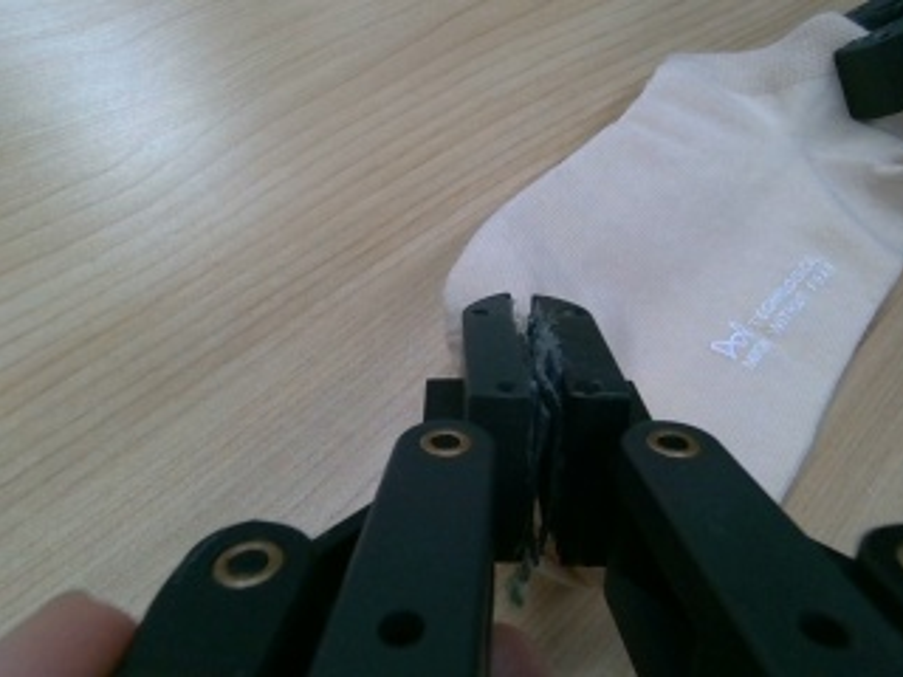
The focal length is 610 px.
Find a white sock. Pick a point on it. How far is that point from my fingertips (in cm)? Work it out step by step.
Where the fingertips would meet: pixel (512, 379), depth ≈ 11.4 cm
White sock: pixel (726, 227), depth ≈ 17.2 cm
Ahead = object depth - fingertip depth = 17.2 - 11.4 = 5.8 cm
Right of the fingertips ≈ 6.5 cm
Down from the fingertips ≈ -3.9 cm
Distance = √(ahead² + right² + down²) = √(5.8² + 6.5² + (-3.9)²) = 9.5 cm
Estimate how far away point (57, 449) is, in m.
0.124
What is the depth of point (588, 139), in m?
0.192
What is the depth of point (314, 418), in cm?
13.3
